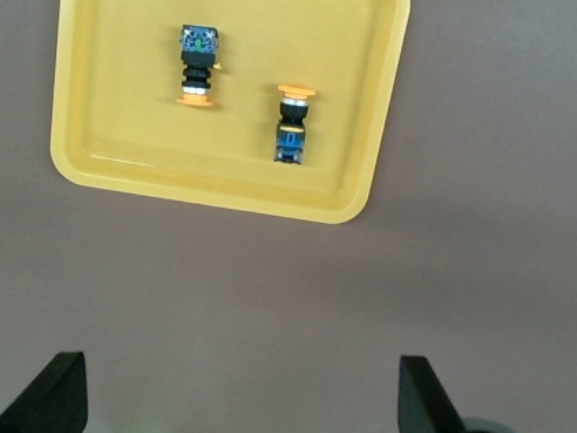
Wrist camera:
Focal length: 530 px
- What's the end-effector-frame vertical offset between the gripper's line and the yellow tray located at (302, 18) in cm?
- Up 17.5 cm.
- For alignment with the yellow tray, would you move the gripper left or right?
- Right.
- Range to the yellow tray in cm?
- 54.4 cm.
